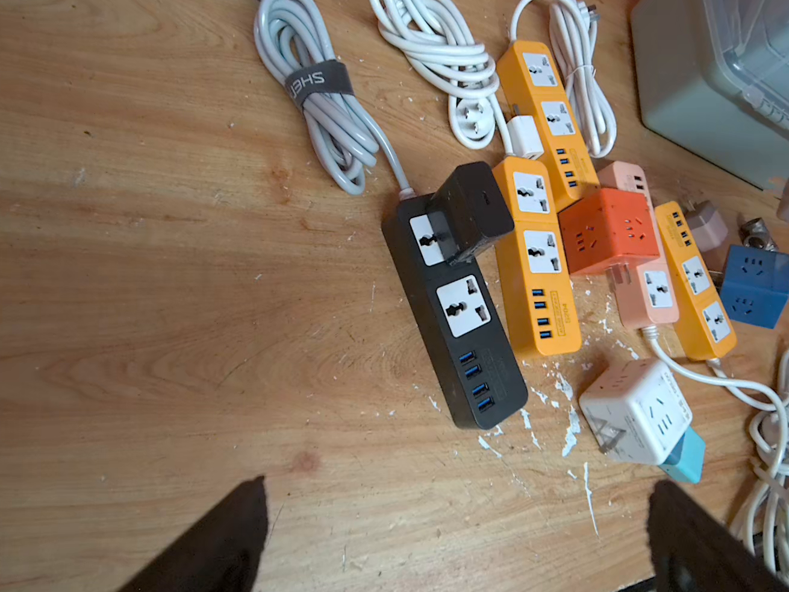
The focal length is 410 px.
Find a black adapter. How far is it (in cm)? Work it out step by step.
Pixel: (459, 324)
Endpoints: (410, 199), (497, 423)
Size in pixels = √((497 - 410)² + (423 - 199)²) = 240 px
True size ≈ 15.6 cm
Distance = focal length · true size / size in pixels = 410 · 15.6 / 240 = 26.6 cm
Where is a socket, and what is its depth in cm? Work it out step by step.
Pixel: (536, 282)
Endpoints: (510, 157), (548, 355)
Size in pixels = √((548 - 510)² + (355 - 157)²) = 202 px
True size ≈ 15.6 cm
Distance = focal length · true size / size in pixels = 410 · 15.6 / 202 = 31.7 cm
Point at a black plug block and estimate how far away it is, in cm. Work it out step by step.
Pixel: (471, 219)
Endpoints: (450, 174), (483, 249)
Size in pixels = √((483 - 450)² + (249 - 174)²) = 82 px
True size ≈ 4.9 cm
Distance = focal length · true size / size in pixels = 410 · 4.9 / 82 = 24.5 cm
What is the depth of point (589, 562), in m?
0.312
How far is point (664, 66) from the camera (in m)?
0.479
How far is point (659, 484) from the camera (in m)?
0.091
